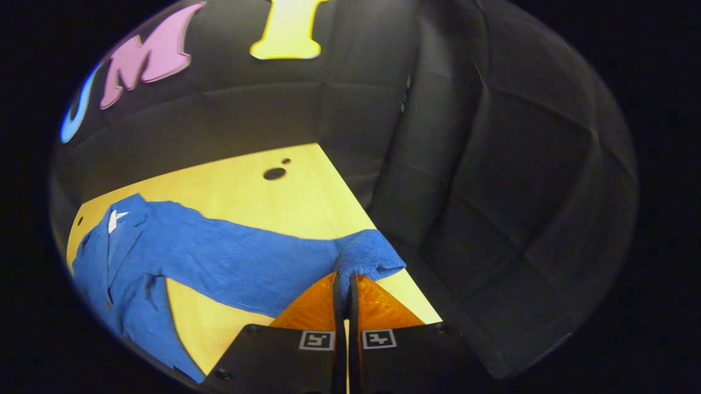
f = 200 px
Roughly how far is the point at column 275, row 93 from the point at column 449, row 155 in the actual scene? 58.7 cm
is the point at column 442, row 237 closer than 200 cm to the camera
Answer yes or no. Yes
Could you estimate how far the point at column 454, row 87 is from the camera? 48.7 cm
Is the point at column 227, row 186 nearer the camera than the point at column 457, row 260, or is it the reverse? The point at column 227, row 186
how about the point at column 275, row 93, is it farther than 100 cm from the camera
Answer yes or no. No
